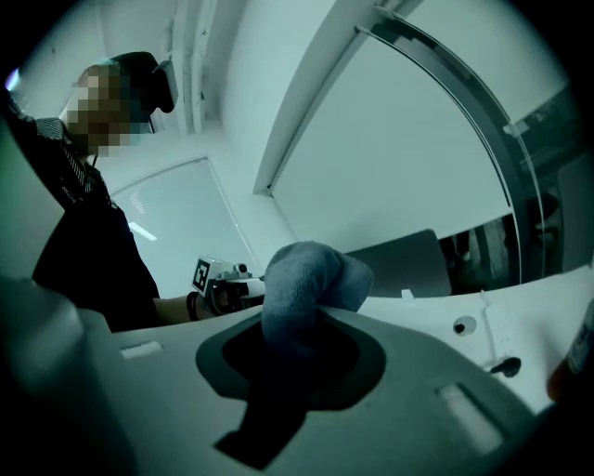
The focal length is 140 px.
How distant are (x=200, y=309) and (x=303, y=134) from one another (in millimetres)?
918

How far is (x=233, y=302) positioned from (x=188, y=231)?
3.718 feet

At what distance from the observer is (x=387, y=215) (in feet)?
1.80

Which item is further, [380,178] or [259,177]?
[259,177]

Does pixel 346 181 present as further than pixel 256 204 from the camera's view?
No

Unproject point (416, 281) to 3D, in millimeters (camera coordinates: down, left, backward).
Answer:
(149, -400, -369)

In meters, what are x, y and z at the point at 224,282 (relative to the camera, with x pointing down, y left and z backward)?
(0.076, 0.119, -0.213)

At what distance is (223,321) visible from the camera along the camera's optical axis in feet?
0.24

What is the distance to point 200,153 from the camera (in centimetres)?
118.7

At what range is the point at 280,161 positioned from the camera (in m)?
1.01

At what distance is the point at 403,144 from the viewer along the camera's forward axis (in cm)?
38.0

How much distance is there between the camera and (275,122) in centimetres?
64.0

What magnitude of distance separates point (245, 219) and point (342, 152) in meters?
0.95

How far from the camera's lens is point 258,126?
769 mm

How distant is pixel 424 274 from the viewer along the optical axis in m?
0.34

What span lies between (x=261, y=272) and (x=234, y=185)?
0.86 metres

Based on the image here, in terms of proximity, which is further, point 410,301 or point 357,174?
point 357,174
